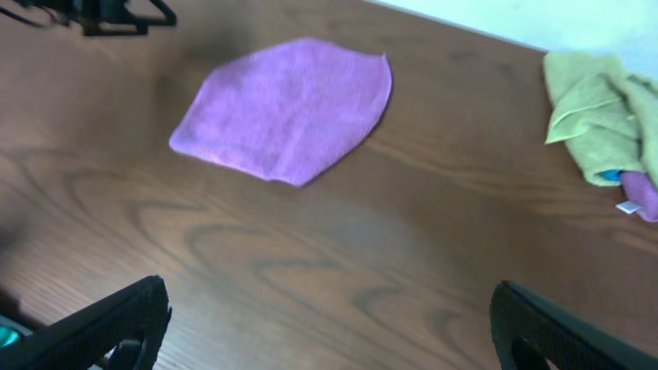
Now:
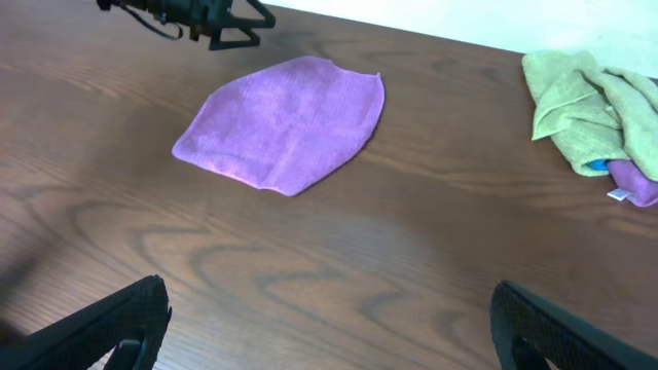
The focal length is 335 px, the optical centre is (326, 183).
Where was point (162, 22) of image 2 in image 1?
moved
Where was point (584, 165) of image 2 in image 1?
[596, 175]
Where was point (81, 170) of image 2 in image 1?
[80, 135]
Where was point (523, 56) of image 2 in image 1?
[546, 54]
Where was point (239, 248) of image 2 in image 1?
[236, 229]
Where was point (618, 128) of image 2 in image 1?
[637, 139]
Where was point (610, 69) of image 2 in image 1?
[636, 76]
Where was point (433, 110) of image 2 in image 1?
[446, 103]
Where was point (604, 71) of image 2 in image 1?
[629, 78]
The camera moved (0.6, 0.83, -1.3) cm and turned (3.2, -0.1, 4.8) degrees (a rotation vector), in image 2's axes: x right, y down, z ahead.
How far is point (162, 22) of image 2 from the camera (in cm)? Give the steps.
In image 1: it moved, so can't triangulate
Depth ≈ 42.6 cm
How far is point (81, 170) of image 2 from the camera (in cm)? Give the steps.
In image 1: (80, 135)
Lens distortion: small
With the camera's turn undone = (80, 135) rotated by (-3.2, 0.1, -4.8) degrees = (80, 175)
Shift in y = 175 - 170 = 5 px, too small to triangulate
Depth ≈ 52.3 cm
